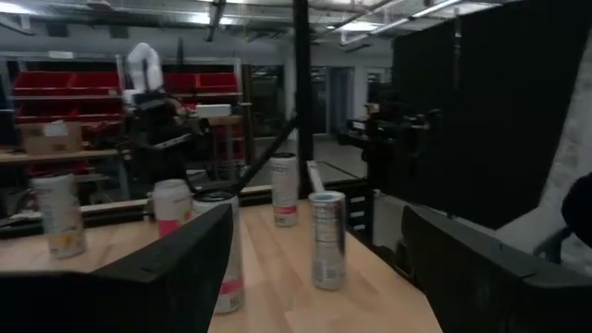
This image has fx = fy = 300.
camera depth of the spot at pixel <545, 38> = 2.21 m
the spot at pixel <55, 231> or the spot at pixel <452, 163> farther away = the spot at pixel <452, 163>
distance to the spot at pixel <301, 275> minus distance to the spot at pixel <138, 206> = -0.29 m
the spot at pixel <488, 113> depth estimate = 2.59 m
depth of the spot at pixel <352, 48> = 4.44 m
